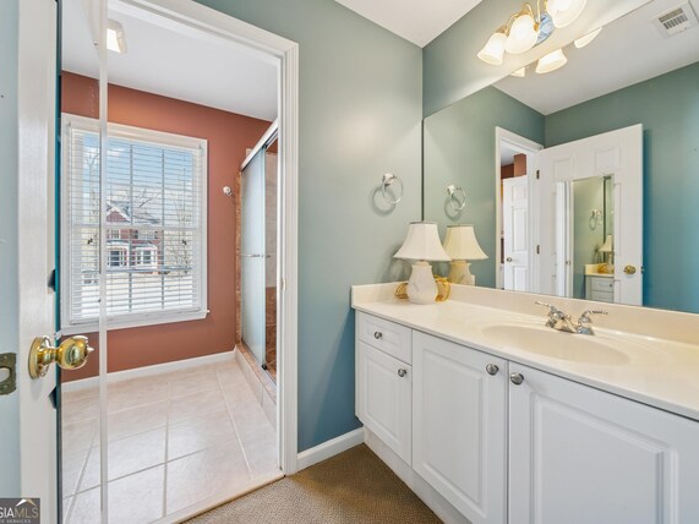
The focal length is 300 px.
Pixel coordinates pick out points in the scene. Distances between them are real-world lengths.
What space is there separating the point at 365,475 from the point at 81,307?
1447 millimetres

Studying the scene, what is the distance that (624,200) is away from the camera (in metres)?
1.14

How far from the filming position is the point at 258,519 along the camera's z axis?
1.25 m

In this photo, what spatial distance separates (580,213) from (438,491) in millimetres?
1305

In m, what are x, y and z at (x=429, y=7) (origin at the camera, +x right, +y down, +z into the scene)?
(0.44, -1.40, 1.63)

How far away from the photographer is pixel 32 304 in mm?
501

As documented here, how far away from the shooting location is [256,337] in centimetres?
258

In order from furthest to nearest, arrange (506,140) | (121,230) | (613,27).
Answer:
(121,230) > (506,140) > (613,27)

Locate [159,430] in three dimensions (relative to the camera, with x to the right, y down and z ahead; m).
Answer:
(-1.19, 1.06, 1.88)

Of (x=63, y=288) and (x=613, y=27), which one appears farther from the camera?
(x=613, y=27)

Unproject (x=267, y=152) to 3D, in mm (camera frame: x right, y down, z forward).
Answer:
(-641, -863, 2345)

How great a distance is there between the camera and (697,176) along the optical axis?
0.98m

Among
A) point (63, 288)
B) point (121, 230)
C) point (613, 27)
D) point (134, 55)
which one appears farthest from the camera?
point (121, 230)

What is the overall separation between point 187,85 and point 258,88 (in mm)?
574

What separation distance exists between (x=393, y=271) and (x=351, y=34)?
4.50 ft

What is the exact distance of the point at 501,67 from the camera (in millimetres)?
1509

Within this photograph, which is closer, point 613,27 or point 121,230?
point 613,27

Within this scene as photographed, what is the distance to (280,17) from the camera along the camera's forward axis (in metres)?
1.44

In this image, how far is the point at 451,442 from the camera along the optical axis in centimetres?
112

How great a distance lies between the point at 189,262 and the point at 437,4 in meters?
2.75

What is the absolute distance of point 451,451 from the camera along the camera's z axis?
1.12m

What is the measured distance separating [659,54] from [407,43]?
1280mm

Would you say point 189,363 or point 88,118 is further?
point 189,363
